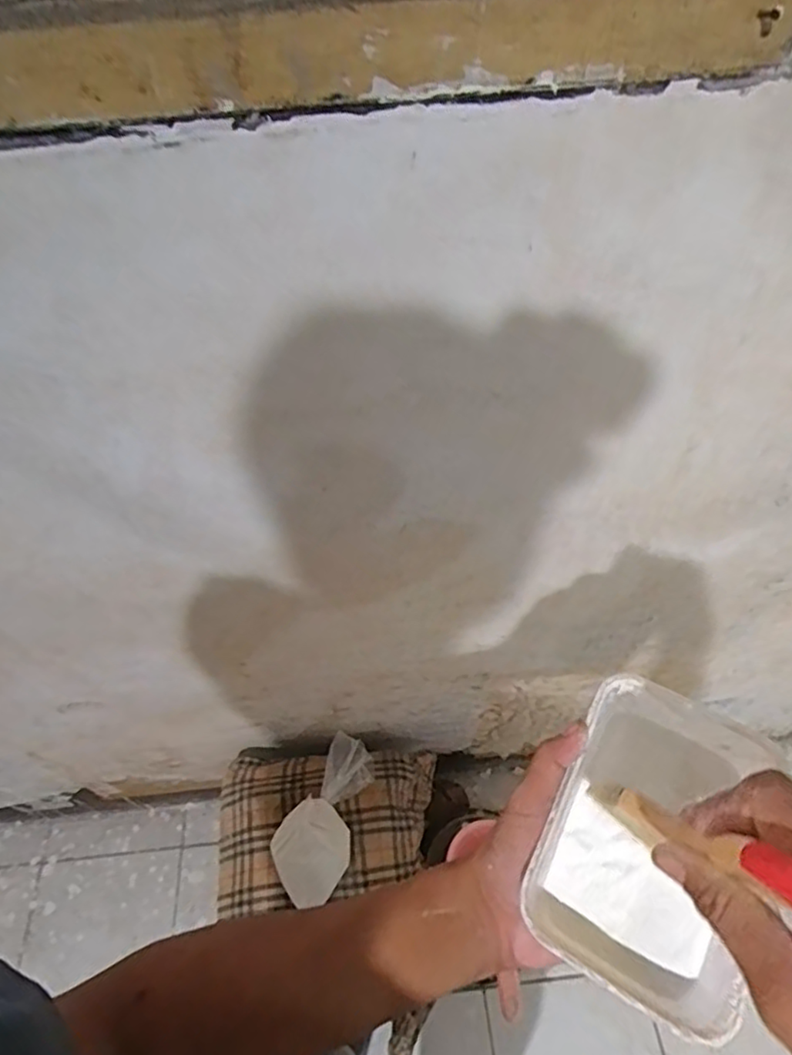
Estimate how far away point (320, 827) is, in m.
0.907
